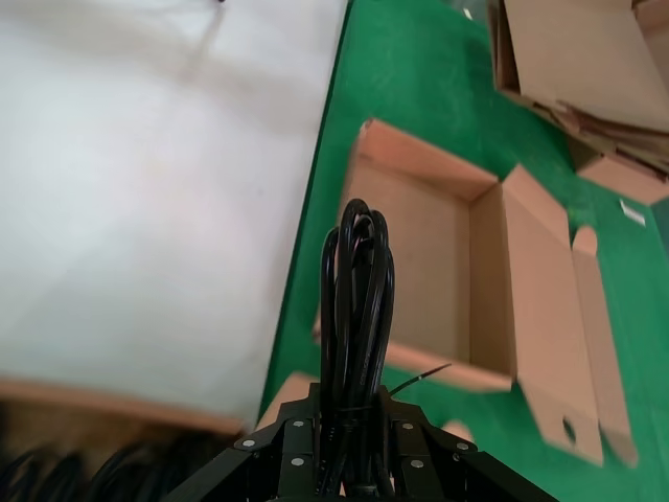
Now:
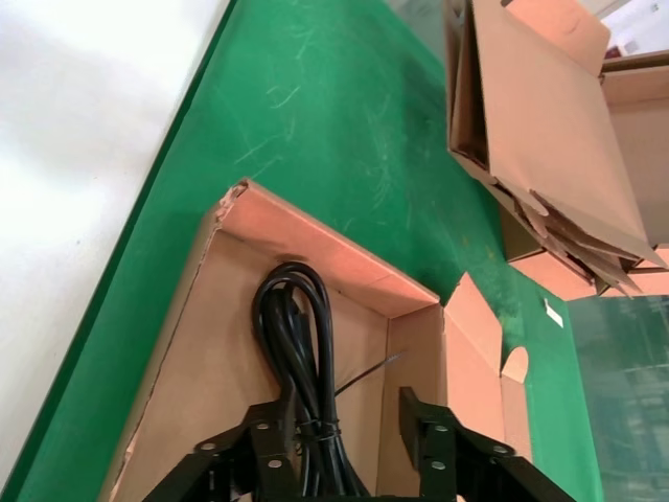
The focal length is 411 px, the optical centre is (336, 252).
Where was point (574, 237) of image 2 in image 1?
[602, 128]
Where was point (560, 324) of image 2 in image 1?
[642, 223]
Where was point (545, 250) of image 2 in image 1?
[602, 155]
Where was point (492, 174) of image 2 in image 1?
[522, 93]
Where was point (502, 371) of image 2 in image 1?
[572, 246]
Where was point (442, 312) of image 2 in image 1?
[501, 187]
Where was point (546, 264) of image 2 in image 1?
[611, 170]
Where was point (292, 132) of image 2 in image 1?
[391, 100]
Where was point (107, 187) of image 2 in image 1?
[302, 138]
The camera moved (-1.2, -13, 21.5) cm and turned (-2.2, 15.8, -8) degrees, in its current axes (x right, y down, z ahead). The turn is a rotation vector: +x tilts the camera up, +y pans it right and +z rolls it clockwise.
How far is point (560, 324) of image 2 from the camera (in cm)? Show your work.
Match in image 1: (642, 223)
Lens distortion: small
With the camera's turn undone = (642, 223) rotated by (2.2, -15.8, 8) degrees = (495, 242)
Disparity in y = 242 - 324 = -82 px
Pixels from centre = 242 - 252 = -10 px
Depth = (focal length · move down - pixels from centre · move ahead) / disparity = (411 · (-13) - (-10) · 21.5) / (-82) = (-5343 - (-215)) / (-82) = -5128 / (-82) = 62.5 cm
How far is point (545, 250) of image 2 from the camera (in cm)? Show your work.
Match in image 1: (602, 155)
Lens distortion: small
With the camera's turn undone = (602, 155) rotated by (2.2, -15.8, 8) degrees = (474, 178)
Disparity in y = 178 - 250 = -72 px
Pixels from centre = 178 - 252 = -74 px
Depth = (focal length · move down - pixels from centre · move ahead) / disparity = (411 · (-13) - (-74) · 21.5) / (-72) = (-5343 - (-1591)) / (-72) = -3752 / (-72) = 52.1 cm
